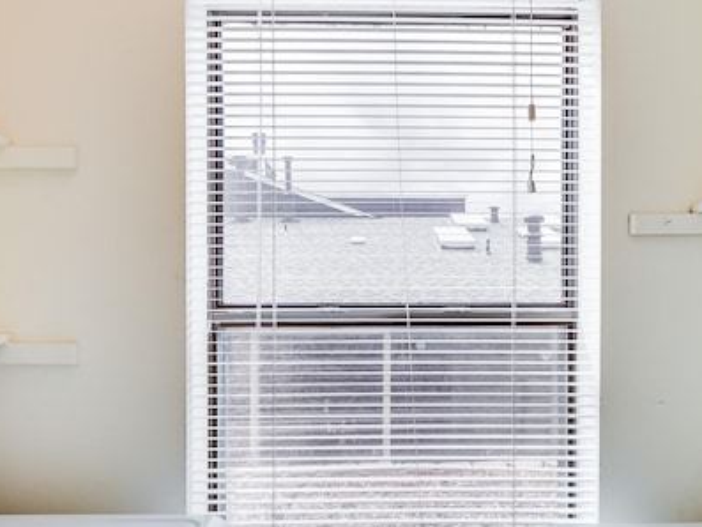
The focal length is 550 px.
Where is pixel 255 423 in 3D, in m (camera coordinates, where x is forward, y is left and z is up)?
(1.42, 0.24, -0.42)

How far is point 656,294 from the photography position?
1.36 meters

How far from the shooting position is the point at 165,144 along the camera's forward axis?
4.70 feet

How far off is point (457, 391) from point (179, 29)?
1.14 meters

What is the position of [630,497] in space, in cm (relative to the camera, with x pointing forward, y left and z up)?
(133, -72, -60)

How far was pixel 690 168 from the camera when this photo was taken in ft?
4.51

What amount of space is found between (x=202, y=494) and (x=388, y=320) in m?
0.65

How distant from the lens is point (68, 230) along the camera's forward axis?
4.67 feet

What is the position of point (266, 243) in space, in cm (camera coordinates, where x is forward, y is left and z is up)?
(143, 21, 5)

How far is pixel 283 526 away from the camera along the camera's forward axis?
1.38 meters

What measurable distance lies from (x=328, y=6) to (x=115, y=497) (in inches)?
52.7

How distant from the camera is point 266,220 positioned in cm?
143

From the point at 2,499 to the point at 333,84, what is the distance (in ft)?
4.34

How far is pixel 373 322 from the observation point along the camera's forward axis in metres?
1.43

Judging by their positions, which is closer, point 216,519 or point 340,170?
point 216,519

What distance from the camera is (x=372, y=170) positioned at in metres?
1.43

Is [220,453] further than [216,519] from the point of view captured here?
Yes

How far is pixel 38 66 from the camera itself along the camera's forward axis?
1.45 m

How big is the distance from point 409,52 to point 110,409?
1.17 metres

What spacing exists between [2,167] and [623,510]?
1763mm
